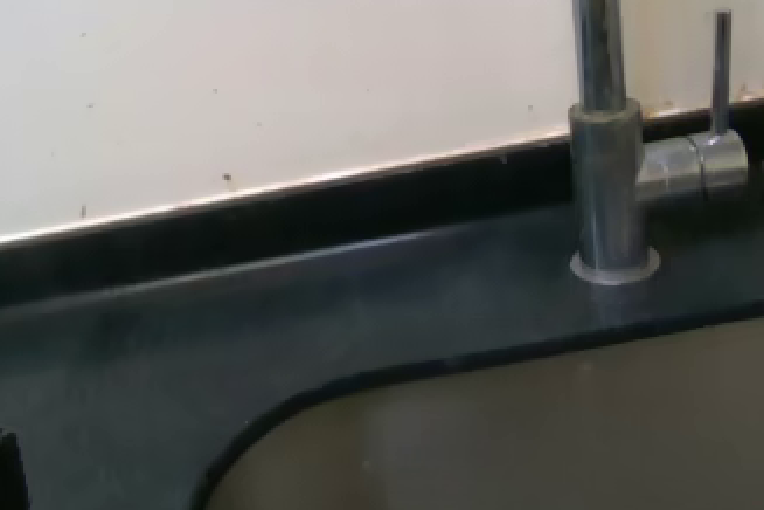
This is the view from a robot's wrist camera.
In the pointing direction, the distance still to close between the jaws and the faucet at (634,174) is 291 millimeters.
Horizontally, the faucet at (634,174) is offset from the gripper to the right.
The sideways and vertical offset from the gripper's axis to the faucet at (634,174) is 120 millimeters right and 95 millimeters down.
